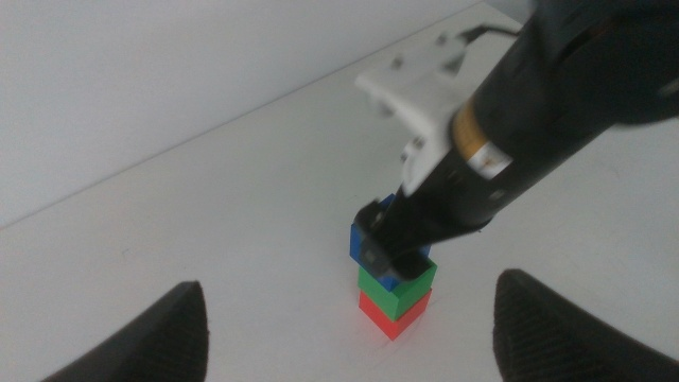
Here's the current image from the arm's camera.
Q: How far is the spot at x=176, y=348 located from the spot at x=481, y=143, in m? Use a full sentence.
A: The direct distance between the spot at x=176, y=348 and the spot at x=481, y=143 works out to 0.181m.
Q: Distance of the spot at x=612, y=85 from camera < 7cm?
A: Nope.
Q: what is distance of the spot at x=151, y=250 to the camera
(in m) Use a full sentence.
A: Looking through the camera, the spot at x=151, y=250 is about 0.573m away.
